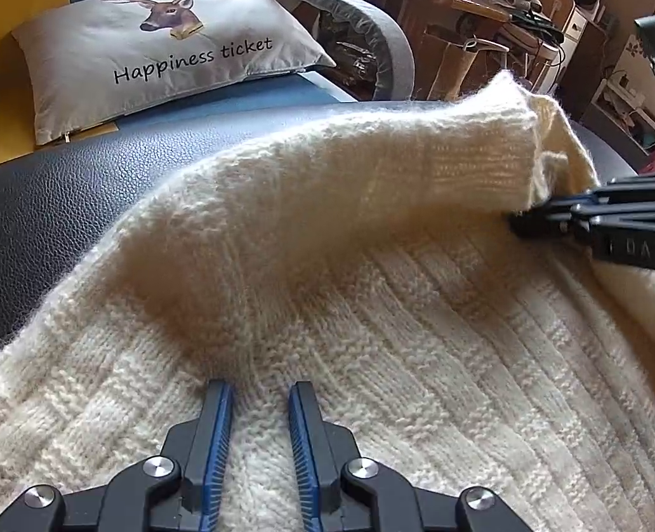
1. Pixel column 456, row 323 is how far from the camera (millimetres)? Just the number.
150
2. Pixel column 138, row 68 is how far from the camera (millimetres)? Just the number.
479
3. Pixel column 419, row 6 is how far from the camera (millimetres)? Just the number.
839
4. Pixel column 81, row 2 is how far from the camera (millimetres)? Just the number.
466
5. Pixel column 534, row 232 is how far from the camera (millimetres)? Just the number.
190
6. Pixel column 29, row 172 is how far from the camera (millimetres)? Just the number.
160
